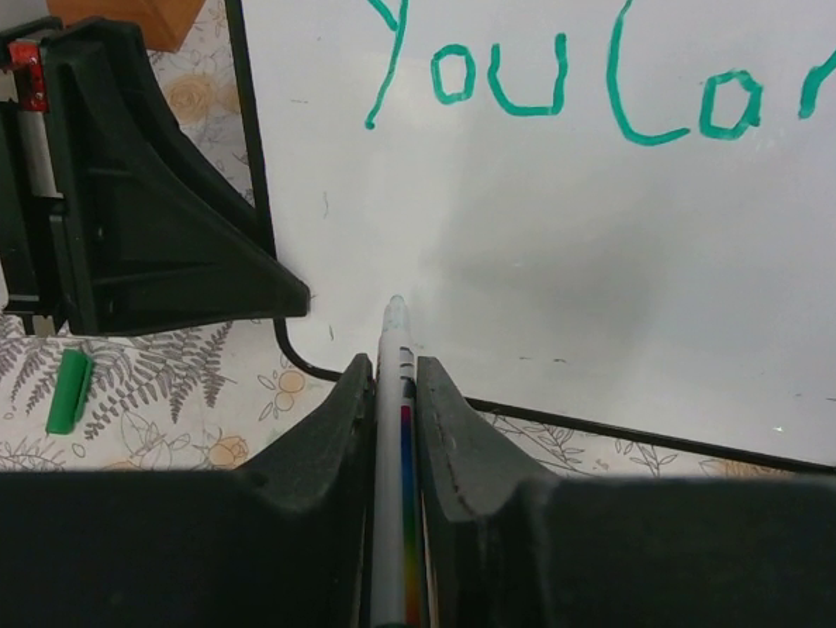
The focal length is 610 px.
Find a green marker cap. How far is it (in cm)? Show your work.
Pixel: (73, 375)
Edge pixels: (61, 434), (80, 350)
Span in the image = √((80 − 61)² + (434 − 350)²) = 86 px
True span ≈ 4.2 cm
Distance = focal length × true span ÷ span in the image = 610 × 4.2 ÷ 86 = 29.8 cm
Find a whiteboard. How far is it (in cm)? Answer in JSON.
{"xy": [670, 218], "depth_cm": 19.0}
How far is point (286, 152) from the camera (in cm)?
22.1
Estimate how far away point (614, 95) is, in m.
0.18
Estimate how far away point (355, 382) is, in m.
0.12
